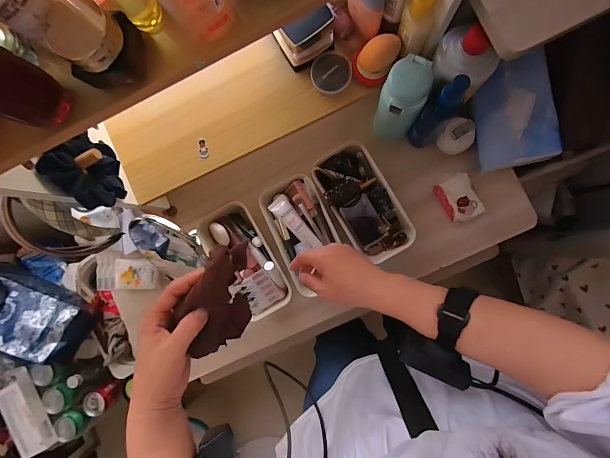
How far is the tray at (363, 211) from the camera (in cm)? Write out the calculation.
Opposite edges: (330, 154), (393, 256)
Physical size ≈ 20.2 cm
Apparent size = sqrt((393 - 330)^2 + (256 - 154)^2) = 120 px
Focal length ≈ 300 px
Distance from the camera = focal length * physical size / apparent size = 300 * 20.2 / 120 = 50.5 cm
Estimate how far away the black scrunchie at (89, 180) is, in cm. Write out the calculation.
Opposite edges: (47, 150), (124, 198)
Physical size ≈ 11.2 cm
Apparent size = sqrt((124 - 47)^2 + (198 - 150)^2) = 91 px
Distance from the camera = focal length * physical size / apparent size = 300 * 11.2 / 91 = 36.9 cm
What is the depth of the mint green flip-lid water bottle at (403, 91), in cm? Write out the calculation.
Opposite edges: (421, 57), (382, 138)
Physical size ≈ 12.9 cm
Apparent size = sqrt((421 - 382)^2 + (138 - 57)^2) = 90 px
Distance from the camera = focal length * physical size / apparent size = 300 * 12.9 / 90 = 43.0 cm
